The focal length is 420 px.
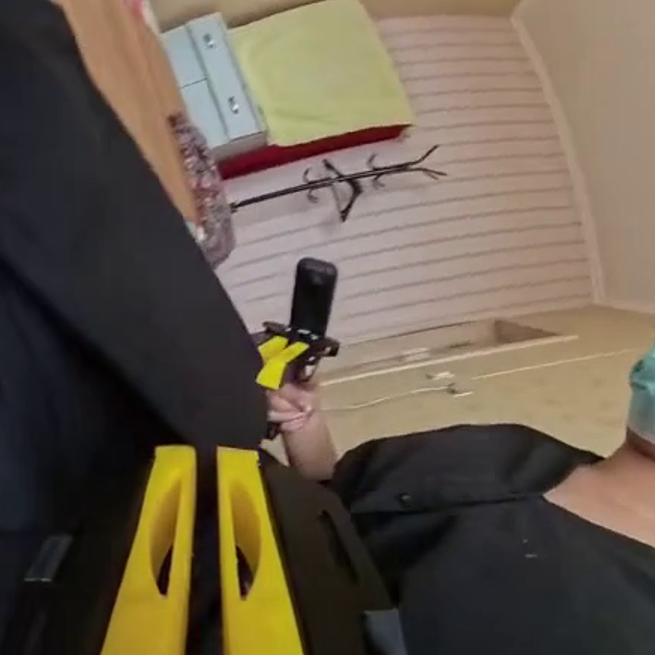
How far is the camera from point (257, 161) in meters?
3.588

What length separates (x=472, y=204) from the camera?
156.35 inches

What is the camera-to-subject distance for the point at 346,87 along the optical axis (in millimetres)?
3343

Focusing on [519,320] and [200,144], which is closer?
[200,144]

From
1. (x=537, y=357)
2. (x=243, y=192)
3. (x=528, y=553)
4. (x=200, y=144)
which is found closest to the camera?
(x=528, y=553)

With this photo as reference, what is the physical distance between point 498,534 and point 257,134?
10.977 feet

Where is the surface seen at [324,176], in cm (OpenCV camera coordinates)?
(1.9, -132.8, 373.6)

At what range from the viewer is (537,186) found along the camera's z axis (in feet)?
13.095

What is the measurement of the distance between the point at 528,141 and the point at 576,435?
3.503 metres

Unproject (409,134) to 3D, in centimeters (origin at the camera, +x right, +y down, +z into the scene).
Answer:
(79.8, -176.5, 380.1)

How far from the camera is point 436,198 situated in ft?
12.896

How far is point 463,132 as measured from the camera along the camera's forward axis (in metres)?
3.847

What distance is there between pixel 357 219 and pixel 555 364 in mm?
2170

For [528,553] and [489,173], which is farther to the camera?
[489,173]

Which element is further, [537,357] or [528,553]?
[537,357]

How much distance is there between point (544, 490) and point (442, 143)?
155.79 inches

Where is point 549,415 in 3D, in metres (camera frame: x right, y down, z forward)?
(0.929, 0.300, 1.648)

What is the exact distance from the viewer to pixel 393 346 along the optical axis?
4.050 m

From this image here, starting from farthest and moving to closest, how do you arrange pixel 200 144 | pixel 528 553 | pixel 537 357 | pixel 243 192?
pixel 243 192
pixel 537 357
pixel 200 144
pixel 528 553

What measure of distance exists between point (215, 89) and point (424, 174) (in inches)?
75.07

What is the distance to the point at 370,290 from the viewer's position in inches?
158.99

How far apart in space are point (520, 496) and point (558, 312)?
424.5 centimetres

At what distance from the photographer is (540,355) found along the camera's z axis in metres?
2.588
